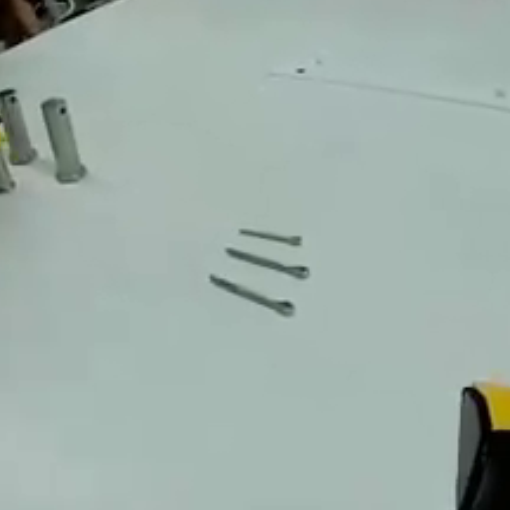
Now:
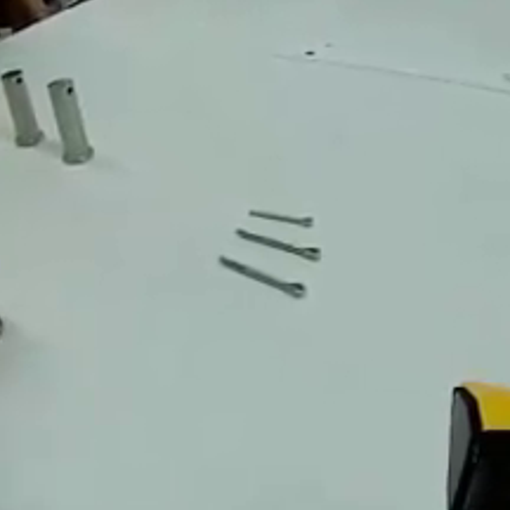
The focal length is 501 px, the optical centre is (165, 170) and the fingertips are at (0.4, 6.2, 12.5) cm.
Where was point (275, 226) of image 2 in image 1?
[264, 244]
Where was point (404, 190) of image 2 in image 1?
[393, 206]
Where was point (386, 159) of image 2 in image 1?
[375, 176]
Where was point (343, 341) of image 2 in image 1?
[332, 357]
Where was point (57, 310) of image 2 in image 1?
[50, 328]
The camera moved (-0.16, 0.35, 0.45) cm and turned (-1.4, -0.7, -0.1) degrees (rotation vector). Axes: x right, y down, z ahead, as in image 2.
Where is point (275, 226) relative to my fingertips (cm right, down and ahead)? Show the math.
In image 1: (264, 244)
Lens distortion: small
Without the rotation = (264, 244) rotated by (1.4, 0.7, 0.1) degrees = (270, 232)
Disparity in y = 232 − 226 = 6 px, too small to triangulate
Depth by eye ≈ 29.4 cm
Right of the camera = (x − centre x) × depth / focal length = (275 − 165) × 29.4 / 501 = 6.5 cm
Down from the camera = (y − centre y) × depth / focal length = (226 − 170) × 29.4 / 501 = 3.3 cm
From the fingertips = (right, down, depth) − fingertips = (6.5, 3.3, 29.4) − (0.4, 6.2, 12.5) = (6.1, -2.9, 16.9) cm
Would the fingertips close on that exact spot? no
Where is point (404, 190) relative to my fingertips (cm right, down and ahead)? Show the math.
In image 1: (393, 206)
Lens distortion: too large to triangulate
Depth by eye ≈ 30.4 cm
Right of the camera ≈ 15.8 cm
Down from the camera ≈ 1.3 cm
From the fingertips = (right, down, depth) − fingertips = (15.8, 1.3, 30.4) − (0.4, 6.2, 12.5) = (15.4, -4.9, 17.9) cm
Would the fingertips close on that exact spot? no
